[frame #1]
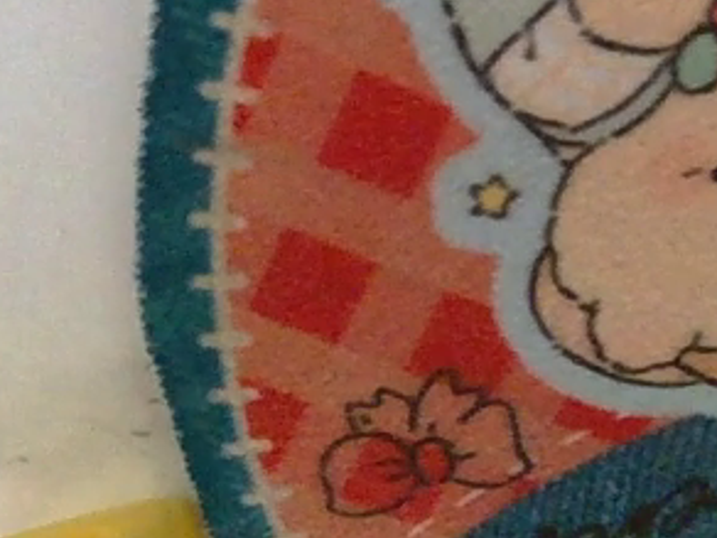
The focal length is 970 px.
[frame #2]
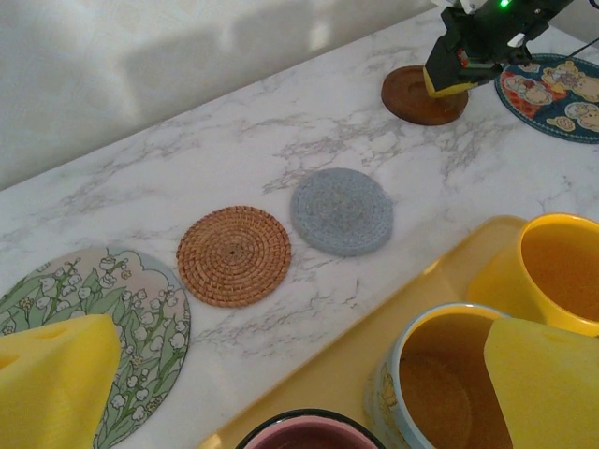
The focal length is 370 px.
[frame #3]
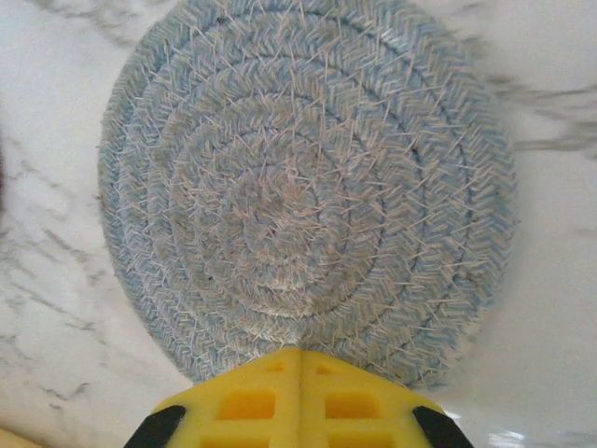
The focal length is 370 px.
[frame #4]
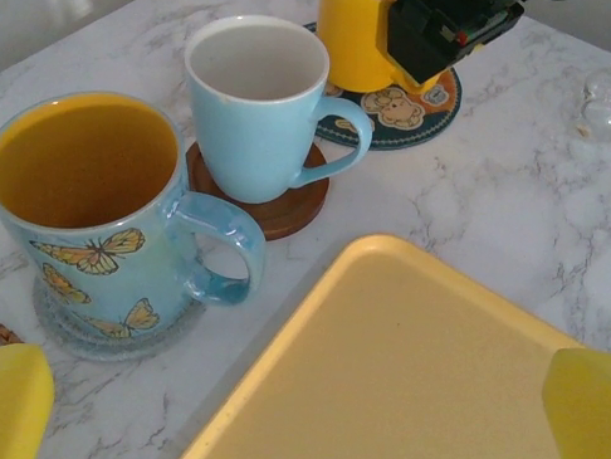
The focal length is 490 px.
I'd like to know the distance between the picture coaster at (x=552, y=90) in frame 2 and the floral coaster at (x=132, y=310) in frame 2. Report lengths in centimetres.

Straight line: 57.3 cm.

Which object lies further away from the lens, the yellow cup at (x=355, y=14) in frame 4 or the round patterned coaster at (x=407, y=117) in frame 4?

the round patterned coaster

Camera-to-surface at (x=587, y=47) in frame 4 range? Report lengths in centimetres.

The depth is 52.3 cm.

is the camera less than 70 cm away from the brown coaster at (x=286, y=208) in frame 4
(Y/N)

Y

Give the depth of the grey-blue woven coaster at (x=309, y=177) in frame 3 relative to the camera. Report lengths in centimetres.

The camera is 8.1 cm from the grey-blue woven coaster at (x=309, y=177) in frame 3.

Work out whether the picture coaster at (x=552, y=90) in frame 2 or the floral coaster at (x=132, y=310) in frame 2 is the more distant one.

The picture coaster is further away.

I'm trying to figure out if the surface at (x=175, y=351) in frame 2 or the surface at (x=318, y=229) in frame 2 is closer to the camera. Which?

The surface at (x=175, y=351) in frame 2 is closer.

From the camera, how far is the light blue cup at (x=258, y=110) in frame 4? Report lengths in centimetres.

25.9 cm or so.

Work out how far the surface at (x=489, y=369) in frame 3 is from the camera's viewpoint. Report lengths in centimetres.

Looks like 8.2 cm.

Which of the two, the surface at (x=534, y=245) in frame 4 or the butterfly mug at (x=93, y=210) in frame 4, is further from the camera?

The surface at (x=534, y=245) in frame 4 is further.

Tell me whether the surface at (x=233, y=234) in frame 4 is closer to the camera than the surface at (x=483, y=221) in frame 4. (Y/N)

Y

